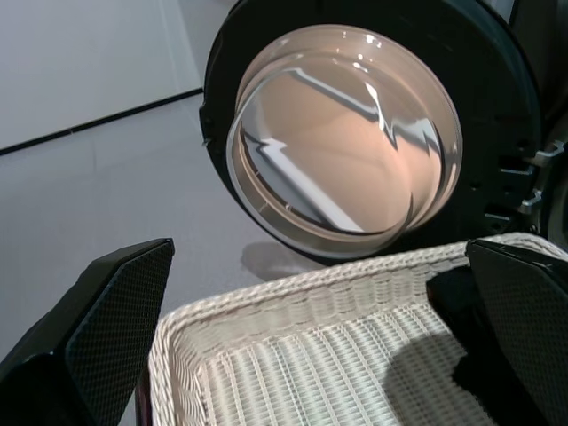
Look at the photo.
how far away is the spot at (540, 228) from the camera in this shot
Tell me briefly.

Somewhere near 40.1 cm.

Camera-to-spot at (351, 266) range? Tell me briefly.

It's 35.3 cm away.

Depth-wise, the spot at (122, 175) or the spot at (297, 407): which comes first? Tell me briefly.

The spot at (297, 407) is closer to the camera.

